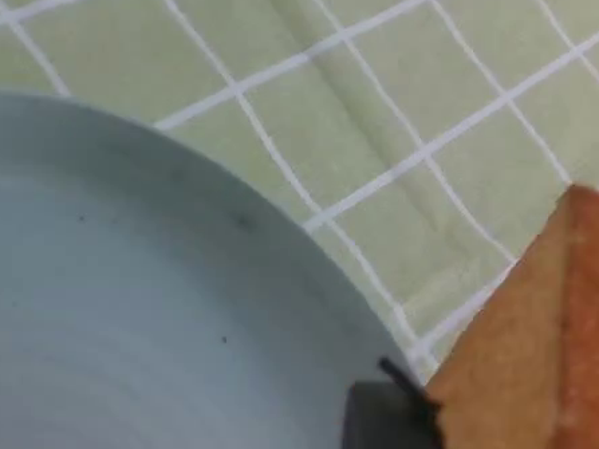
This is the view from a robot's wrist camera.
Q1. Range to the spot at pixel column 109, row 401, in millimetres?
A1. 268 mm from the camera.

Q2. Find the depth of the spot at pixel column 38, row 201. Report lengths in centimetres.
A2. Somewhere near 27.3 cm.

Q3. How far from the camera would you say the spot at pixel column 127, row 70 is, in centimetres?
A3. It's about 32.6 cm away.

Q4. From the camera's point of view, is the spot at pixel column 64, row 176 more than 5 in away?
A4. Yes

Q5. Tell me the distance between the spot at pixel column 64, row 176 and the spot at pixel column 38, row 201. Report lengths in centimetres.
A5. The distance is about 0.9 cm.

